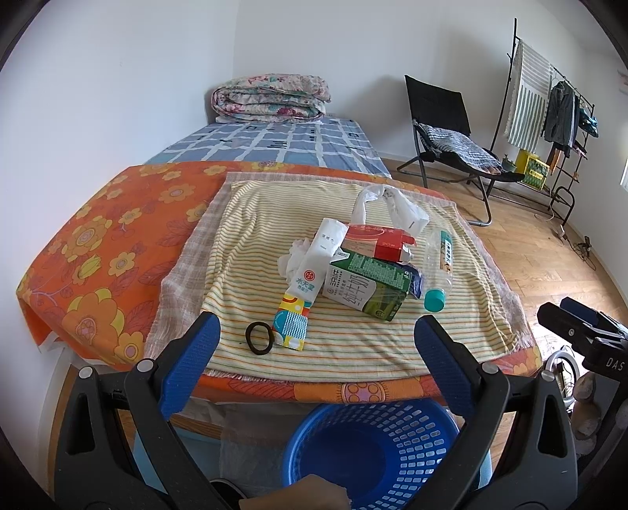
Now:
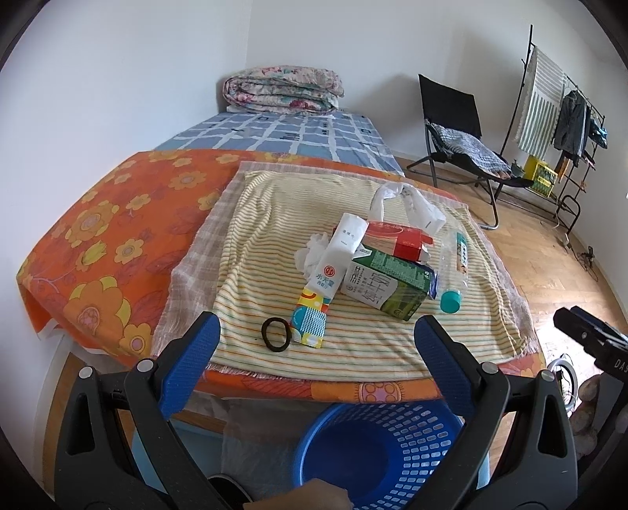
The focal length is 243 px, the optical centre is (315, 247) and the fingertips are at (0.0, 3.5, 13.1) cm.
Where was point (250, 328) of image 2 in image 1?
[235, 333]
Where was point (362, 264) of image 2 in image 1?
[340, 267]
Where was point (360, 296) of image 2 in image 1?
[341, 299]
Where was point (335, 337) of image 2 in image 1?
[318, 340]
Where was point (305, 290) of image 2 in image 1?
[286, 294]
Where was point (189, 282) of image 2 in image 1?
[178, 291]
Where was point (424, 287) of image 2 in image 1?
[403, 287]
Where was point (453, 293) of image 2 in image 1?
[436, 292]
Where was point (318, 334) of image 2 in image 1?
[300, 336]
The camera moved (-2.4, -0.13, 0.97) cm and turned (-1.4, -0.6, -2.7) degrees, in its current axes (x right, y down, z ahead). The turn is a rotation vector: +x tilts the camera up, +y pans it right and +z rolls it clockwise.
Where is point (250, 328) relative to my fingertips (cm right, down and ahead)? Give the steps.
Match in image 1: (235, 333)
Lens distortion: too large to triangulate
Depth by eye ≈ 27.4 cm
Right of the camera ≈ -7.7 cm
Down from the camera ≈ 9.8 cm
Offset = (right, down, depth) − fingertips = (-7.7, 9.8, 27.4) − (0.0, 3.5, 13.1) = (-7.7, 6.3, 14.3) cm
Between the fingers? no
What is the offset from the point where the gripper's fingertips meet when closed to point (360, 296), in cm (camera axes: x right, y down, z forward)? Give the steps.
Match in image 1: (341, 299)
Lens distortion: small
Corrected for the turn = (341, 299) rotated by (1.4, 0.6, 2.7) degrees = (341, 294)
Disparity in x = 341 − 360 = -19 px
Pixels from centre = 341 − 315 = 26 px
Depth = (focal length × move right − pixels from centre × move ahead) / disparity = (243 × (-2.4) − 26 × 0.97) / (-19) = (-583.2 − 25.22) / (-19) = -608.42 / (-19) = 32.0 cm
Right of the camera ≈ 6.1 cm
Down from the camera ≈ 6.7 cm
Offset = (right, down, depth) − fingertips = (6.1, 6.7, 32.0) − (0.0, 3.5, 13.1) = (6.1, 3.2, 18.9) cm
Between the fingers? no
